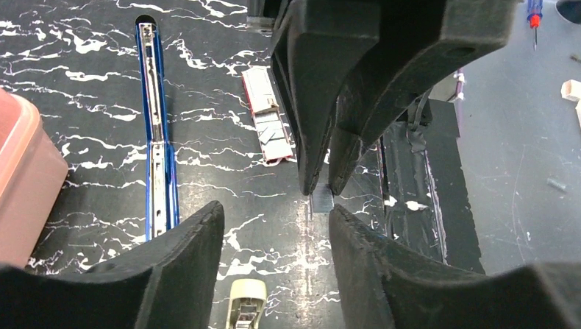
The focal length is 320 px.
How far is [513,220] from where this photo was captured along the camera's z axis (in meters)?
0.45

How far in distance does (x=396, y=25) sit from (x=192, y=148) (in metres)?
0.33

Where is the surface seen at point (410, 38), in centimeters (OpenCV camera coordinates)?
(3.7, -3.9, 10.0)

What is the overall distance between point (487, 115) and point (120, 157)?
549 mm

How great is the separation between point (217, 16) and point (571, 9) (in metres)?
0.71

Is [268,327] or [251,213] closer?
[268,327]

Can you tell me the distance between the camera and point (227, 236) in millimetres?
363

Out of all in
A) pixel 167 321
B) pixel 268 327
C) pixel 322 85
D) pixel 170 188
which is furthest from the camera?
pixel 170 188

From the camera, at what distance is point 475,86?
545mm

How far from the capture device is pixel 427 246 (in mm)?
408

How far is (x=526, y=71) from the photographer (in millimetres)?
587

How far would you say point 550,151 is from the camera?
51.7 cm

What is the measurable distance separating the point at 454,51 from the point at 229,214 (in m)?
0.32

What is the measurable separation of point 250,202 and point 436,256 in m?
0.24

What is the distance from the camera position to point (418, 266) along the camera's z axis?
76 mm

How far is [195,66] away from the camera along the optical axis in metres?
0.45

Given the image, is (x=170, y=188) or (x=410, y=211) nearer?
(x=170, y=188)

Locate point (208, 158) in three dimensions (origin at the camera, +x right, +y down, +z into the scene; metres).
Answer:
(-0.104, -0.007, 0.398)

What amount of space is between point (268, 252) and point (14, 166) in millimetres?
251

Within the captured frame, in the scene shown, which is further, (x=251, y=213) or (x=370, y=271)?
(x=251, y=213)

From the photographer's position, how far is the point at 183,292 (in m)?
0.09

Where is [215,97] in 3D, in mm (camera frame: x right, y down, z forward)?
(-104, -92, 437)

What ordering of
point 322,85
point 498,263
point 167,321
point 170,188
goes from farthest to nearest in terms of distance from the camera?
point 498,263
point 170,188
point 322,85
point 167,321
